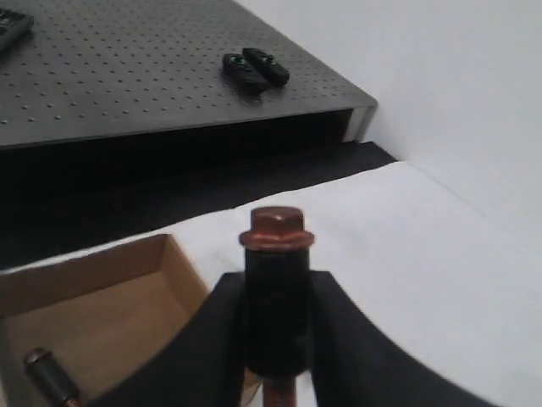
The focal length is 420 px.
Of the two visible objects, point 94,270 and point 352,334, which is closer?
point 352,334

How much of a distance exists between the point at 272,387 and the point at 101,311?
0.260 metres

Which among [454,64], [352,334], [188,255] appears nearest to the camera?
[352,334]

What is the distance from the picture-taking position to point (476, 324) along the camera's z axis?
0.421 m

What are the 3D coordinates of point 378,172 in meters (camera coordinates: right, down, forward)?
(0.149, -0.018, 0.584)

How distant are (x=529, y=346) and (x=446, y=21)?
0.426m

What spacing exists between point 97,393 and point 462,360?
1.010 ft

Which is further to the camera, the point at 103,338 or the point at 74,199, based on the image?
the point at 74,199

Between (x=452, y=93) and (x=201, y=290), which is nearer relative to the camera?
(x=201, y=290)

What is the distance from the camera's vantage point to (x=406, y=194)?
56.2cm

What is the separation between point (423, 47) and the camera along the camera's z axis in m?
0.622

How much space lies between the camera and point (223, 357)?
0.078m

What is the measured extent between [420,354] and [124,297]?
26.1 cm

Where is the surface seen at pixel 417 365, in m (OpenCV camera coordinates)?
(0.025, 0.031, 0.072)

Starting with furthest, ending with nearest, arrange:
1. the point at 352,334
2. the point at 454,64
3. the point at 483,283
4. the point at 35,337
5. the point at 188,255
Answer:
the point at 454,64 → the point at 483,283 → the point at 188,255 → the point at 35,337 → the point at 352,334

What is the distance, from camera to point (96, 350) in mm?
305

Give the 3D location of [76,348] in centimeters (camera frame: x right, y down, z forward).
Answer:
(-14.0, 11.7, 30.3)

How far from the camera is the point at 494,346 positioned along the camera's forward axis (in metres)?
0.405

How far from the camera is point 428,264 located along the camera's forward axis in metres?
0.470

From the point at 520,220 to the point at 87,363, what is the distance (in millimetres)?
550

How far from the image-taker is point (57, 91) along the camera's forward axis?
0.455 m

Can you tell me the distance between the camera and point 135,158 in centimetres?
44.8

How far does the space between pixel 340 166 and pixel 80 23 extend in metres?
0.419
